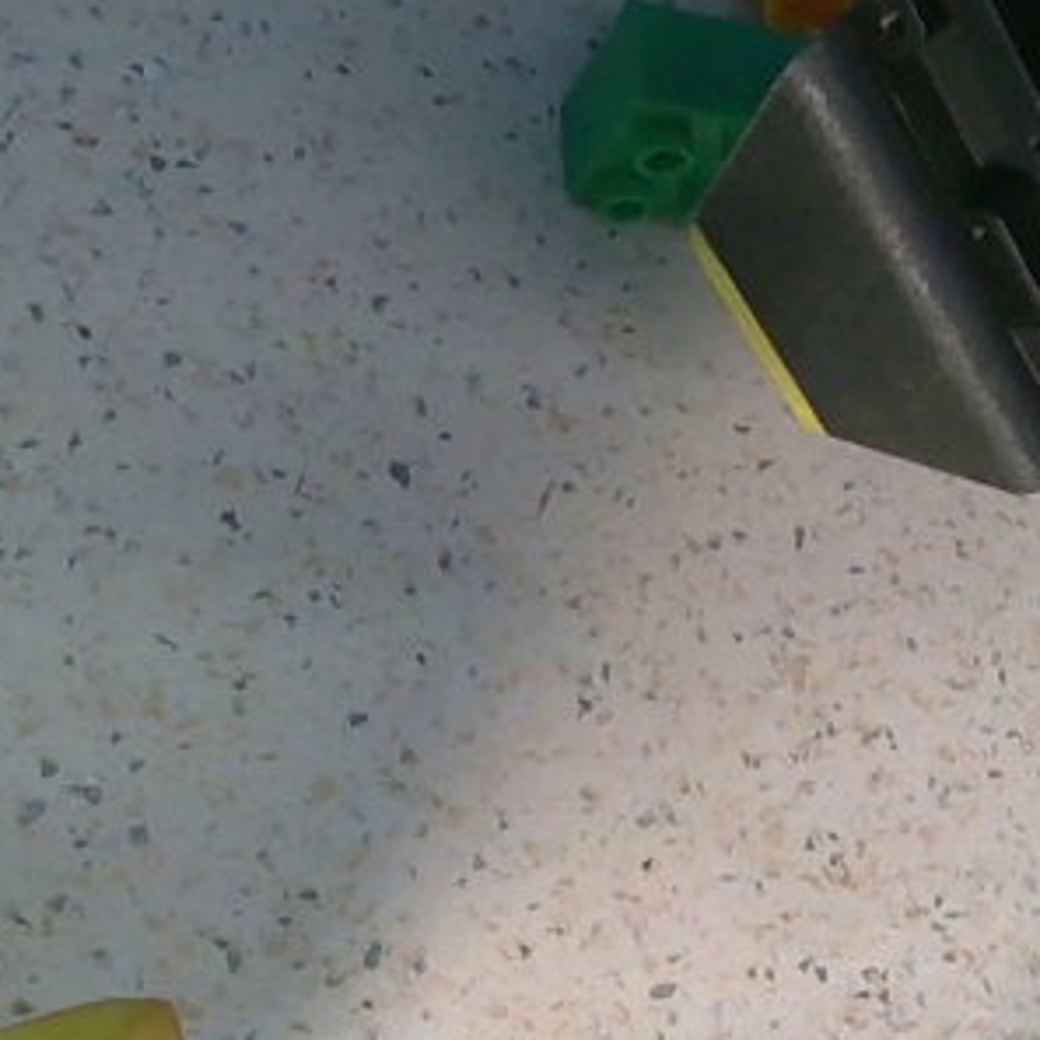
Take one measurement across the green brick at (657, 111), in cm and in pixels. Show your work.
Physical size ≈ 3.7 cm
Edges: (596, 209), (715, 19)
Size in pixels = √((715 − 596)² + (209 − 19)²) = 224 px
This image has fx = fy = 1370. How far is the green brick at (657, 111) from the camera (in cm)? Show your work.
Depth = focal length × physical size ÷ size in pixels = 1370 × 3.7 ÷ 224 = 22.6 cm
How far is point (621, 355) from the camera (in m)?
0.238
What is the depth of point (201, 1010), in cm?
19.1
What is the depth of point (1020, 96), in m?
0.136
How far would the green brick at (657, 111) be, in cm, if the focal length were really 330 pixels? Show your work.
Depth = focal length × physical size ÷ size in pixels = 330 × 3.7 ÷ 224 = 5.5 cm
